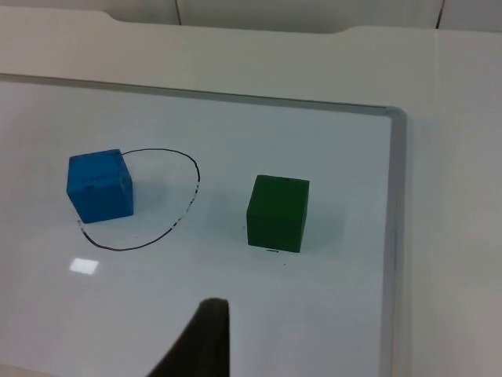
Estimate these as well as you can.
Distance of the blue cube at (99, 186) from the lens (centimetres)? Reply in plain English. From the viewpoint of this photo, the blue cube at (99, 186) is 44.3 centimetres away.
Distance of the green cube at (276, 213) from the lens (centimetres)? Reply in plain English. From the viewpoint of this photo, the green cube at (276, 213) is 40.8 centimetres away.
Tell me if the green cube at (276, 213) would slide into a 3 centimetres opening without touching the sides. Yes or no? no
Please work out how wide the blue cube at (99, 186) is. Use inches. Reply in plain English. Measured across, the blue cube at (99, 186) comes to 2.5 inches.
